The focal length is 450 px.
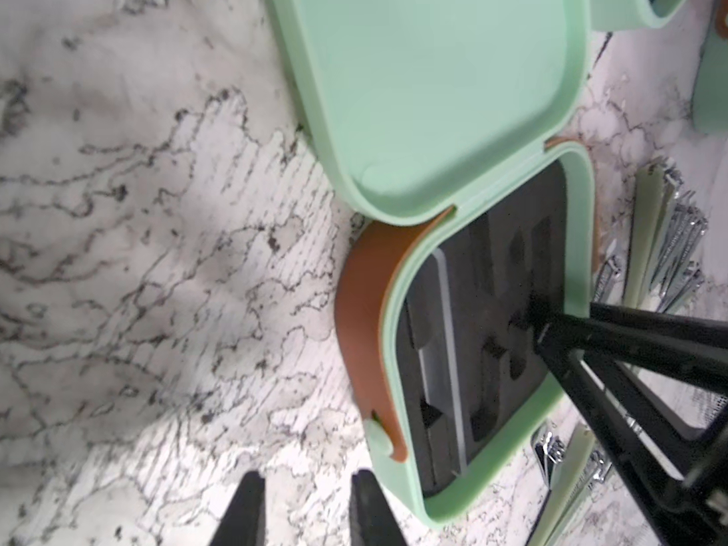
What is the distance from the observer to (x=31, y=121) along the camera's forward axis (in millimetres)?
65

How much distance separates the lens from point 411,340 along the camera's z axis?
0.433ft

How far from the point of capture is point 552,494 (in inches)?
11.06

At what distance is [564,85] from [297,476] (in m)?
0.137

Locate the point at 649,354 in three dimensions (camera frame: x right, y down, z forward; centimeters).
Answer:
(9.3, 2.4, 16.6)

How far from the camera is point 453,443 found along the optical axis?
161 millimetres

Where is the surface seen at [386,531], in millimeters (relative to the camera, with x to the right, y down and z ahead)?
(3, 40, 79)

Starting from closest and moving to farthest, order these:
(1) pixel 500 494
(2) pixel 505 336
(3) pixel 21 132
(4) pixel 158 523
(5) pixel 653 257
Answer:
(3) pixel 21 132
(4) pixel 158 523
(2) pixel 505 336
(1) pixel 500 494
(5) pixel 653 257

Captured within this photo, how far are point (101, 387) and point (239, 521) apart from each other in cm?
3.7

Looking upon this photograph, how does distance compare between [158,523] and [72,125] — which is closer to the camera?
[72,125]

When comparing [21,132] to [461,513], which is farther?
[461,513]

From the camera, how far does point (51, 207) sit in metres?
0.070

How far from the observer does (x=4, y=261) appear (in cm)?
6.8

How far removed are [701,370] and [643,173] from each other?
0.117 m

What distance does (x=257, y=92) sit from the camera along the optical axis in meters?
0.091

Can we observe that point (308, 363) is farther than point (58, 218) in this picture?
Yes

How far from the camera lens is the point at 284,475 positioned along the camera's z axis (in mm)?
130

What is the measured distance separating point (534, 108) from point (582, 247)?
2.42 inches

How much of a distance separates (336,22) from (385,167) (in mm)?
33

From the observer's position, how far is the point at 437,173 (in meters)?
0.120

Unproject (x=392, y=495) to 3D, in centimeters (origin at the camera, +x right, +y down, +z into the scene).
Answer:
(0.9, 7.5, 17.1)

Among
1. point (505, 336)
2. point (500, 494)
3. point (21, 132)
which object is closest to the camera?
point (21, 132)
